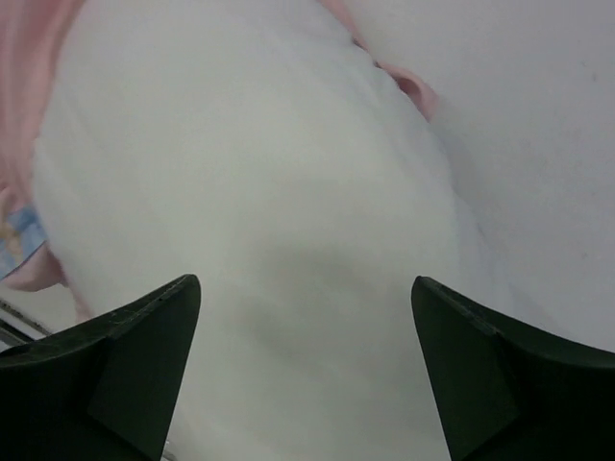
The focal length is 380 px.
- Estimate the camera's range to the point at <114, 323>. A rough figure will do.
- about 9 centimeters
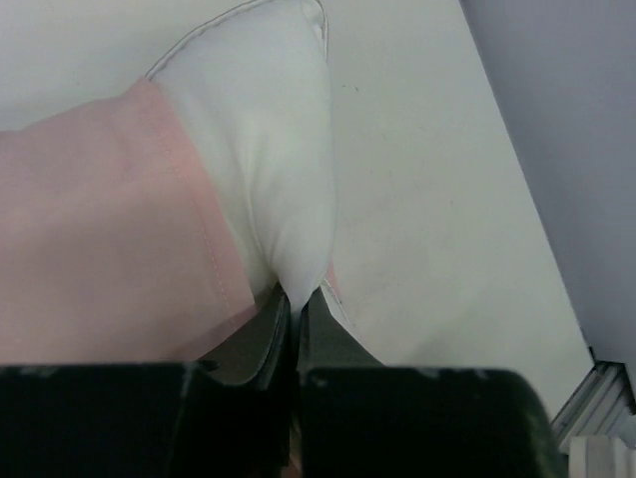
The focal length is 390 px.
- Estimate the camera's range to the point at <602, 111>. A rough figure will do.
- about 55 centimeters
